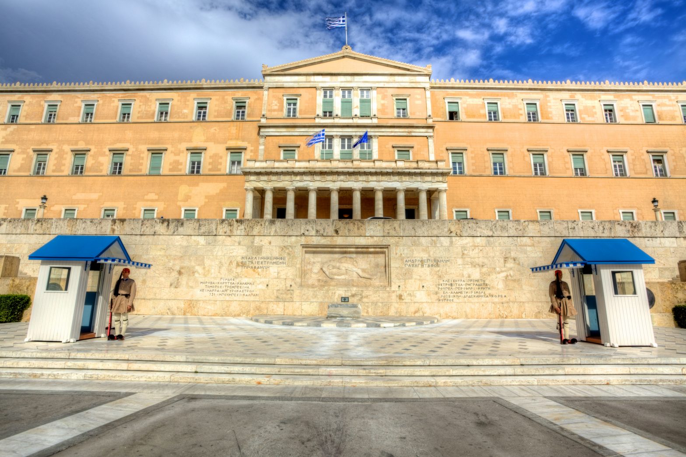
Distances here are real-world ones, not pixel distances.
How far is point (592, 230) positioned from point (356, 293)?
11584 millimetres

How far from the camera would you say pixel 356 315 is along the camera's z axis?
14336 millimetres

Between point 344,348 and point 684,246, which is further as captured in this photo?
point 684,246

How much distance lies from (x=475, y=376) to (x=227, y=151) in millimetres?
36358

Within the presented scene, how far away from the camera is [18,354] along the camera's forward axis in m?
7.38

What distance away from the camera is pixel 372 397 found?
219 inches

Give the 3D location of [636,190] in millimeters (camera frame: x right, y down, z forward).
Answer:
(30096, -3922, 36188)

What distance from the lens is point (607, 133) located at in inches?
1483

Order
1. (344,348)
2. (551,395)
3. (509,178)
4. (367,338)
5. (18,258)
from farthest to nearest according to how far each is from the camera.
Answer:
1. (509,178)
2. (18,258)
3. (367,338)
4. (344,348)
5. (551,395)

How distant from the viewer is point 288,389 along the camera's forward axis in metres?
5.93

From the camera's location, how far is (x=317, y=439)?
3.98m

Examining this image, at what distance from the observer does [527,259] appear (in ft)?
52.9

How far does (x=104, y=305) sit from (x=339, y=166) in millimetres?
25364

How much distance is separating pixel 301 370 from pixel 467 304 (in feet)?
36.1

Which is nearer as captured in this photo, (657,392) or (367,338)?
(657,392)

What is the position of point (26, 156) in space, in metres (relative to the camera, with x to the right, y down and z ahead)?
(-33.85, -7.70, 37.78)

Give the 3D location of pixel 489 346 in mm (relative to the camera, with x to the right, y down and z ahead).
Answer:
(3563, 2871, 8602)

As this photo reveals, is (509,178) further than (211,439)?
Yes

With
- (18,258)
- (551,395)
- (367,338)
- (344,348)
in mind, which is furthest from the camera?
(18,258)

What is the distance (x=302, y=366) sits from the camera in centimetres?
687

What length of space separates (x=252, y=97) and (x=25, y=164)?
82.0ft

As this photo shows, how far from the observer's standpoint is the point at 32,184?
36.8 meters

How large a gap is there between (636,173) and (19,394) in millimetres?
47901
